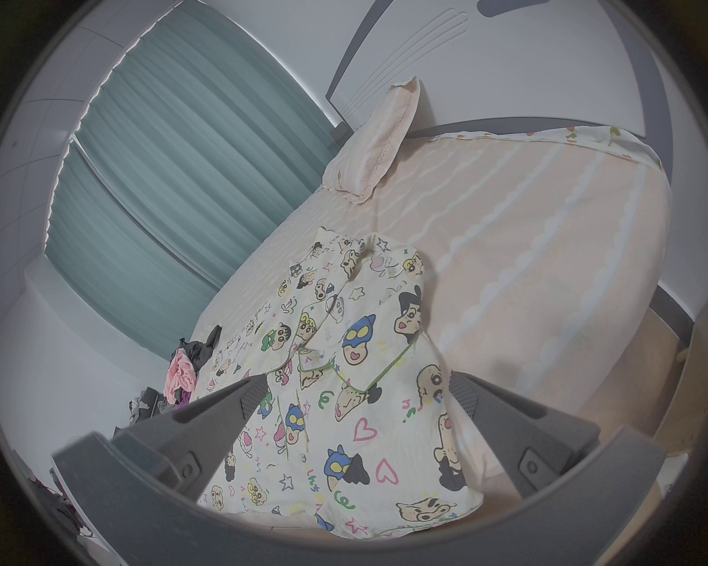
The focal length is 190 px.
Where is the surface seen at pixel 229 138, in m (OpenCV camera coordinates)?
(-0.959, -1.106, 1.087)

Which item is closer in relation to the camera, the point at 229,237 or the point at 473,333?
the point at 473,333

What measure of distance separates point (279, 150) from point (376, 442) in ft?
5.803

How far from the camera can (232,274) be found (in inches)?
63.21

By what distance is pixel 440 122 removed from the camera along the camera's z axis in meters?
0.466

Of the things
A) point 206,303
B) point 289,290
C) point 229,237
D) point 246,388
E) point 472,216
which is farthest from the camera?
point 206,303

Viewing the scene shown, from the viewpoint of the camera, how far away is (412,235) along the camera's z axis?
29.4cm

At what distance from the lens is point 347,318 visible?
0.243 metres

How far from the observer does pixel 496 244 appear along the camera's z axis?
18.7 cm

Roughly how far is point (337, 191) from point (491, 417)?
82.0cm

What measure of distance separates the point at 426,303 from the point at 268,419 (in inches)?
10.74

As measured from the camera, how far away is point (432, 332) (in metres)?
0.182

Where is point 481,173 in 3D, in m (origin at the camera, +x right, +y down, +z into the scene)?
(0.230, -0.197, 0.275)

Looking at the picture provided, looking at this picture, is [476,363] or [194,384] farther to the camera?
[194,384]

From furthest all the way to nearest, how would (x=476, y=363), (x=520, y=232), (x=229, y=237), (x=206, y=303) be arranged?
(x=206, y=303), (x=229, y=237), (x=520, y=232), (x=476, y=363)

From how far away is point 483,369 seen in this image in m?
0.132

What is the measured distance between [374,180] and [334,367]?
503mm

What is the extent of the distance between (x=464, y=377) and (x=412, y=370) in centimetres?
8.9

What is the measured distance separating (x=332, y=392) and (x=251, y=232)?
167.1 centimetres

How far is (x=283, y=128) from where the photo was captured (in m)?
1.206

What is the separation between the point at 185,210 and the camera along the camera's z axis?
3.975 feet

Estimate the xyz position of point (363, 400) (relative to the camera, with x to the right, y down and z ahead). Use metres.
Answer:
(0.009, 0.111, 0.162)

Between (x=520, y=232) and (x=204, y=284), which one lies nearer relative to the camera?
(x=520, y=232)
